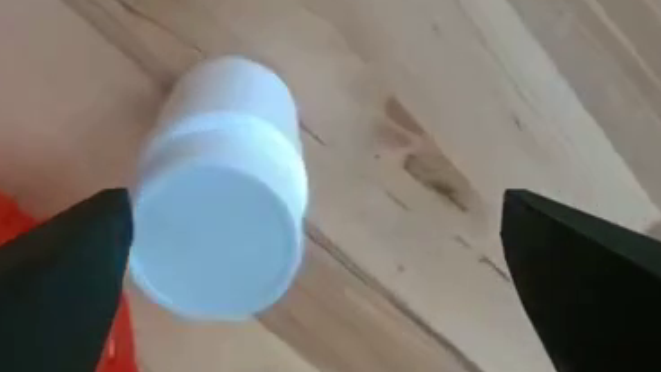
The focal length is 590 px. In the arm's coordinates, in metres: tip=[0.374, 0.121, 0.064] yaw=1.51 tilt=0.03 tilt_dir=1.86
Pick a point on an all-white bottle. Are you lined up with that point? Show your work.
All-white bottle: pixel (220, 191)
Spot straight below the gripper: (310, 145)
Error right in the picture ≈ -0.020 m
Error up in the picture ≈ 0.004 m
Picture right, in the arm's axes = (cos(yaw), sin(yaw)) = (cos(1.51), sin(1.51)) = (0.061, 0.998)
Picture up, in the arm's axes = (-sin(yaw), cos(yaw)) = (-0.998, 0.061)
Move = error right × picture right + error up × picture up = -0.020 × (0.061, 0.998) + 0.004 × (-0.998, 0.061) = (-0.005, -0.020) m
Goal = tip + move = (0.374, 0.121) + (-0.005, -0.020) = (0.369, 0.101) m
Length of the move = √((-0.005)² + (-0.020)²) = 0.021 m
Lined up (within 0.02 m)? 0.021 ≥ 0.02, so no
